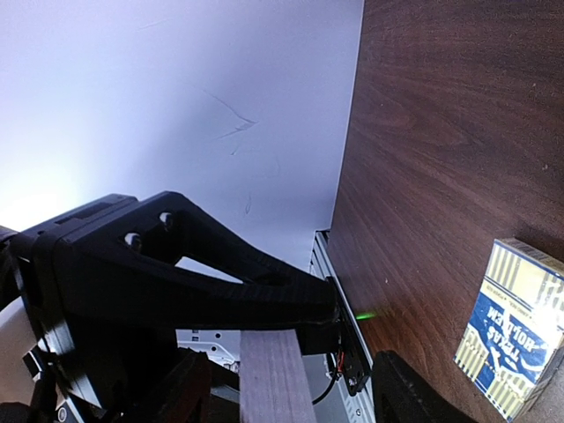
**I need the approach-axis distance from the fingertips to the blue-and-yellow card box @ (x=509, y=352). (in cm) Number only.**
1.6

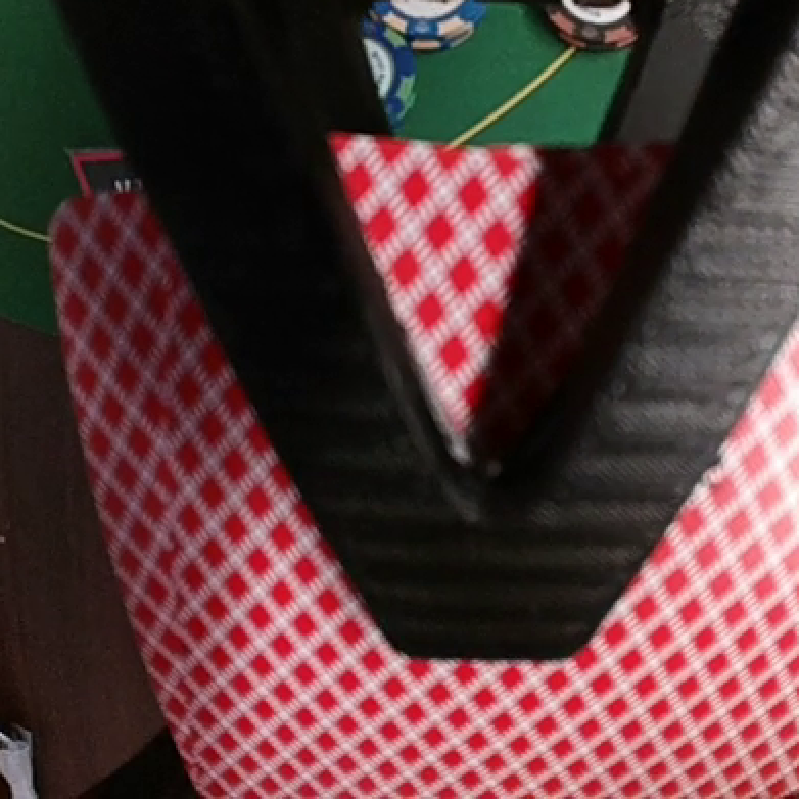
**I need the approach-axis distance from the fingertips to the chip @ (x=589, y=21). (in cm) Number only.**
16.9

